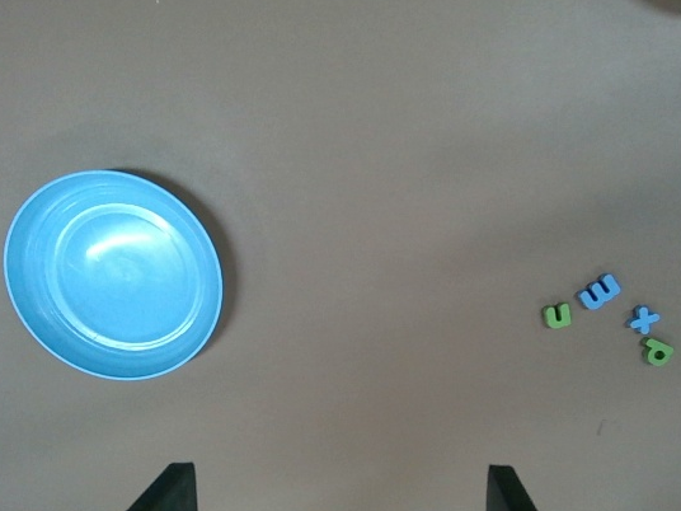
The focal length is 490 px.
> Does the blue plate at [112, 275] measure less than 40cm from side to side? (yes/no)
Yes
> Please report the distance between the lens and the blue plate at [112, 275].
47.3cm
